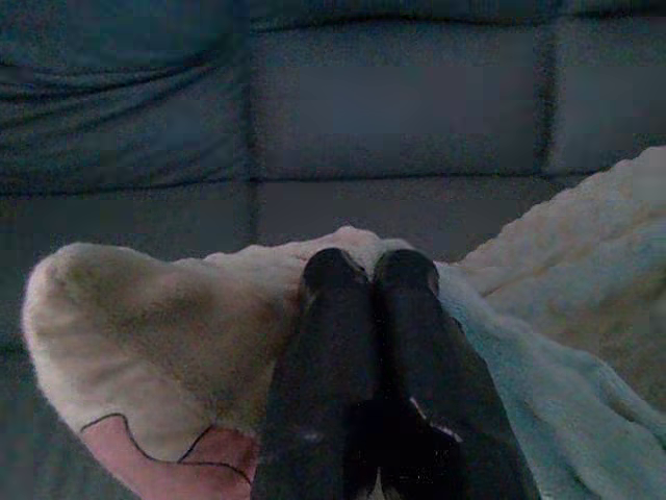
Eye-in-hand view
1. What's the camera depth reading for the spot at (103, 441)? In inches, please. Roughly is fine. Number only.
3
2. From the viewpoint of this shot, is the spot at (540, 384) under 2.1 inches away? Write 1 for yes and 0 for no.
0
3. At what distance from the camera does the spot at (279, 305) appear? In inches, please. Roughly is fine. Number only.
4
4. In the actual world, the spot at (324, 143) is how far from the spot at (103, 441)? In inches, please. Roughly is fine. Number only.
25
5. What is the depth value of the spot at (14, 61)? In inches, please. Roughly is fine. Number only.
20
